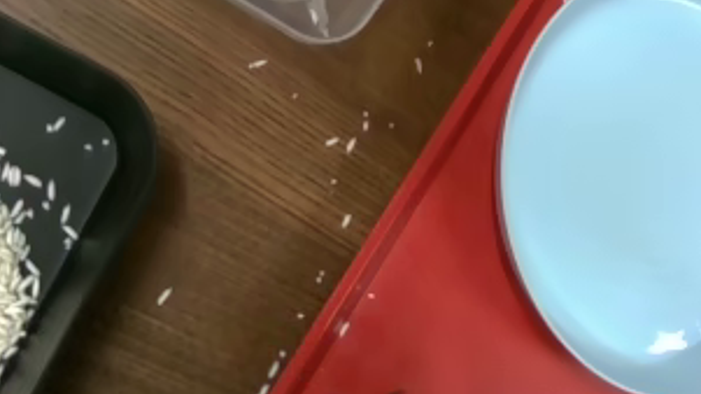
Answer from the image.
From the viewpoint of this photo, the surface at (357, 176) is 11.5 in away.
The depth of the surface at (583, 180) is 12.5 in.
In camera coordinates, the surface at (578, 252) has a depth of 12.5 in.
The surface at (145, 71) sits 10.4 in from the camera.
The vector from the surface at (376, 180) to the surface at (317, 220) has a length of 1.1 in.
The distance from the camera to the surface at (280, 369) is 11.2 in.
